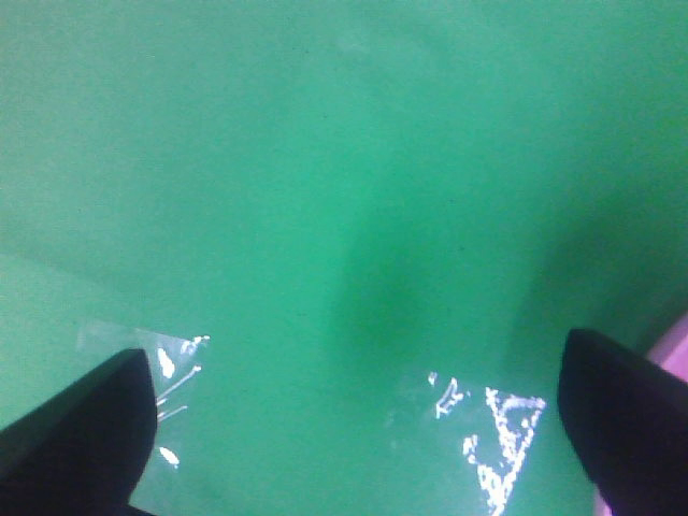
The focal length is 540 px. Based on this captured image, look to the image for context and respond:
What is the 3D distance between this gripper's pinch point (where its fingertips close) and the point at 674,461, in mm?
63

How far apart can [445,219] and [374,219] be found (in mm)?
30

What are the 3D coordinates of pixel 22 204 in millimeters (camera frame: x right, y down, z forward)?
(-139, -15, 234)

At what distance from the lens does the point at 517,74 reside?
220mm

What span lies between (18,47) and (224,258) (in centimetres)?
12.5

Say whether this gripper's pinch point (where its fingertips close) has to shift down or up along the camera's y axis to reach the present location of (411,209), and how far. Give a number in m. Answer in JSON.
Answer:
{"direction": "up", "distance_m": 0.044}

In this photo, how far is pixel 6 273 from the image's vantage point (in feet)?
0.777

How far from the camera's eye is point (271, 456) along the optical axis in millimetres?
235

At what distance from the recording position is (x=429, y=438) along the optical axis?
0.230 m

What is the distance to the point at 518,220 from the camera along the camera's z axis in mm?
223

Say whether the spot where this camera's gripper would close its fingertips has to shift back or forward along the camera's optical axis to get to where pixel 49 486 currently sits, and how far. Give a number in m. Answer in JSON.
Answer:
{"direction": "back", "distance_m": 0.040}

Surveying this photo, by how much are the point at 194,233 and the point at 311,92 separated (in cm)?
7.8

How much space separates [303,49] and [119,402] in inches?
6.49

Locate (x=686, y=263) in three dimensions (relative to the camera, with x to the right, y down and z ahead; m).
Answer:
(0.138, 0.010, 0.220)

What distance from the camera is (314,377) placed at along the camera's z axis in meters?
0.232

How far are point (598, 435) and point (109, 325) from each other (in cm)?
20.2

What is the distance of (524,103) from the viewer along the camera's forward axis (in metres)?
0.220

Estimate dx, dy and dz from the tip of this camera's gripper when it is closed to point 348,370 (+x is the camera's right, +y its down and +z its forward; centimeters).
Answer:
(0.2, 2.5, 11.0)

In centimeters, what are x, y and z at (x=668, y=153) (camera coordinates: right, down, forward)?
(13.0, -3.4, 21.8)

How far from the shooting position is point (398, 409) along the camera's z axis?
0.755 feet

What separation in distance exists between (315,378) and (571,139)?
0.478ft

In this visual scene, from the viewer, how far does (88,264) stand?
23.4 centimetres
